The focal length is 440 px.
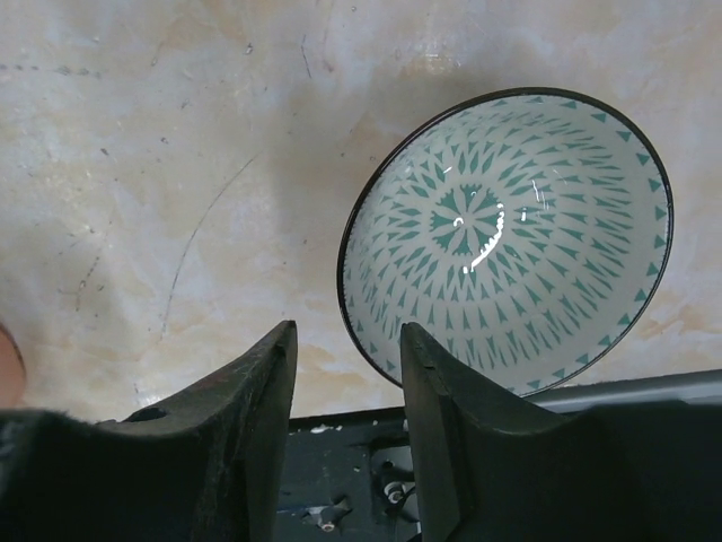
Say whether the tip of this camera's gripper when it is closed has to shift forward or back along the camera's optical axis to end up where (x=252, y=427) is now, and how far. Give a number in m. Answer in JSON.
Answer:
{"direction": "back", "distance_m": 0.060}

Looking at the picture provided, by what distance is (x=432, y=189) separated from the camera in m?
0.188

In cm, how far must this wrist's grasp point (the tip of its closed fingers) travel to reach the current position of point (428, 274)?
6.7

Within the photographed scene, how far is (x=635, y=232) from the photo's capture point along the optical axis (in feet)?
0.515

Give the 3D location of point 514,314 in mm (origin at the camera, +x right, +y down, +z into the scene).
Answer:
(68, 18, 196)

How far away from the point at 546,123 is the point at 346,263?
0.082m

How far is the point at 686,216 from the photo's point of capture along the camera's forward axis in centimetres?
21.4

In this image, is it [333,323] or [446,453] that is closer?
[446,453]

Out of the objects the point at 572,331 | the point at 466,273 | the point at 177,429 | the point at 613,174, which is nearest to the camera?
the point at 177,429

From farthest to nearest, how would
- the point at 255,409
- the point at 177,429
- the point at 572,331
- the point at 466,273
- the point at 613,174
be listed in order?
the point at 466,273 > the point at 572,331 > the point at 613,174 > the point at 255,409 > the point at 177,429

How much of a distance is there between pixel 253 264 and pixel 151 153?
0.063 meters

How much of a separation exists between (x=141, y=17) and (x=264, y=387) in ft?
0.479

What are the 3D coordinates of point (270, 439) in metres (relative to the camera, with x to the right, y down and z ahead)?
(-0.022, 0.040, 0.108)

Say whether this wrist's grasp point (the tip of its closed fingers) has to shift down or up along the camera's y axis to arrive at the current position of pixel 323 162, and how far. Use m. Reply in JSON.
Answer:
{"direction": "up", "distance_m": 0.068}

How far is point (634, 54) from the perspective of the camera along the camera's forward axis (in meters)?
0.180

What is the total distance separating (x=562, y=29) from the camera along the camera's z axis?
6.84 inches

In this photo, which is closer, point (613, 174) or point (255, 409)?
point (255, 409)

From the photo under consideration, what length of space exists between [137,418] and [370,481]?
0.225 meters

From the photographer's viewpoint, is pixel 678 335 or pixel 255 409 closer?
pixel 255 409

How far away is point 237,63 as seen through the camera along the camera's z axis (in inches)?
6.67

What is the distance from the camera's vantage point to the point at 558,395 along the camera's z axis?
10.15 inches

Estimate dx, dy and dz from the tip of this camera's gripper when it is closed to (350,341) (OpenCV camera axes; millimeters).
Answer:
(-2, 14, 80)

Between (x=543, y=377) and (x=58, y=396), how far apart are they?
9.39 inches

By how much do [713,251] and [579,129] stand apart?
0.141 meters

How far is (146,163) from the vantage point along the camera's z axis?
0.182 meters

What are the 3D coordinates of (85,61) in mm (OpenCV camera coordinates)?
(-104, -80, 165)

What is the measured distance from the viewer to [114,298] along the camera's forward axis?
0.208m
